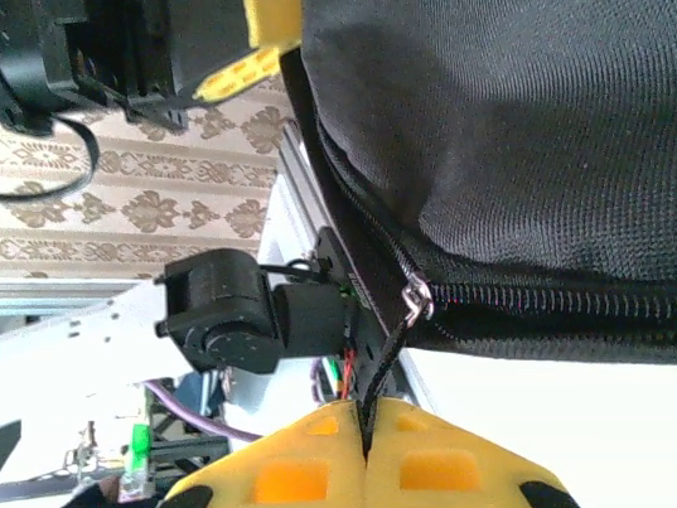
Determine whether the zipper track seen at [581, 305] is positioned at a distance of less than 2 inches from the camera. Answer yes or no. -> No
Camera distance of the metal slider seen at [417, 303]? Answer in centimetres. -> Approx. 13.2 centimetres
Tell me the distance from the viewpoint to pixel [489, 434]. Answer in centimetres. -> Approx. 26.9 centimetres
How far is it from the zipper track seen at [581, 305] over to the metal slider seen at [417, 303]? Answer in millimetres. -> Approx. 41 millimetres
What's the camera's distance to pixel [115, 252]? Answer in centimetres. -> Approx. 70.1 centimetres
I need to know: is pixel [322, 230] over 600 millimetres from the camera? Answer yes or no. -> No
